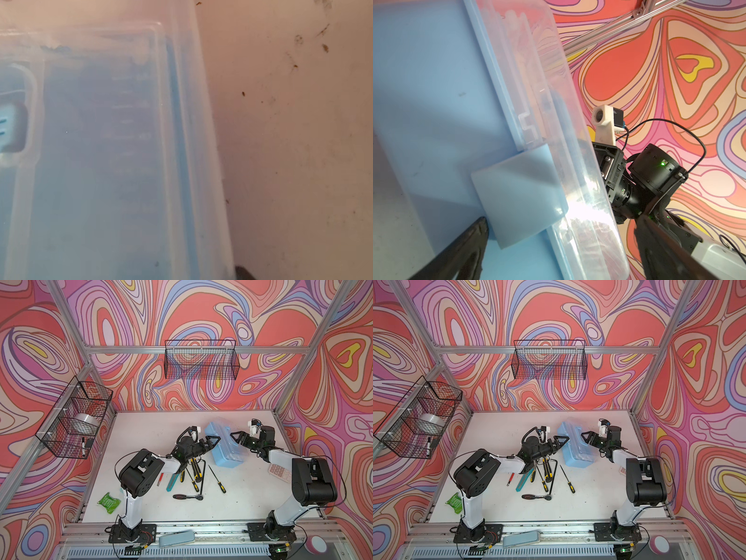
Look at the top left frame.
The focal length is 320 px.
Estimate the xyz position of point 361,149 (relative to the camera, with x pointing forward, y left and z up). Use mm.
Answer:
(184, -78, -2)

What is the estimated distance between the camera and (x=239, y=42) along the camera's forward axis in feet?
0.750

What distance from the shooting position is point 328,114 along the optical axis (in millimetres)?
193

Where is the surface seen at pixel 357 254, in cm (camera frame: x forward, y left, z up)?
(17.4, -7.0, -4.5)

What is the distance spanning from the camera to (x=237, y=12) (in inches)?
9.28

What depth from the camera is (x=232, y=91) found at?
22.1 centimetres

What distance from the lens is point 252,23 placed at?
8.96 inches

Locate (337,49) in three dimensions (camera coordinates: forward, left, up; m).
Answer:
(0.200, -0.077, 0.047)

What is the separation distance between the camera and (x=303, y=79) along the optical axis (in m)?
0.204

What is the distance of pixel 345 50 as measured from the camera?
19.8 centimetres

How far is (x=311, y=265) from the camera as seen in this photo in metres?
0.180

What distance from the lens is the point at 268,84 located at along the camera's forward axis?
0.696 feet
